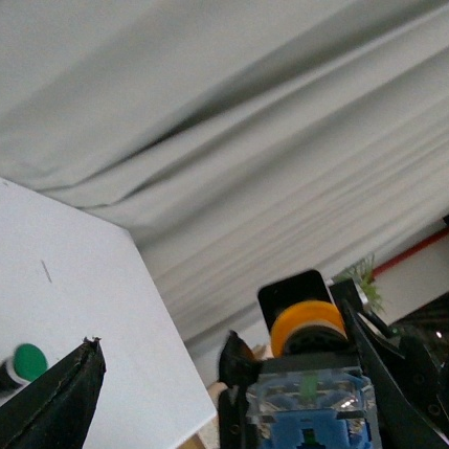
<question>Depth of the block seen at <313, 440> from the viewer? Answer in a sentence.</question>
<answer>The block seen at <313, 440> is at a depth of 0.110 metres.</answer>
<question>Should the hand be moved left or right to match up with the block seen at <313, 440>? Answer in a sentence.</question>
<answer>Measured against the claw, the block seen at <313, 440> lies right.</answer>
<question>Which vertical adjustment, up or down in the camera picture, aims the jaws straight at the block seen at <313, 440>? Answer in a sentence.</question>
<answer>For pointing at the block seen at <313, 440>, the required shift in the wrist image is down.</answer>
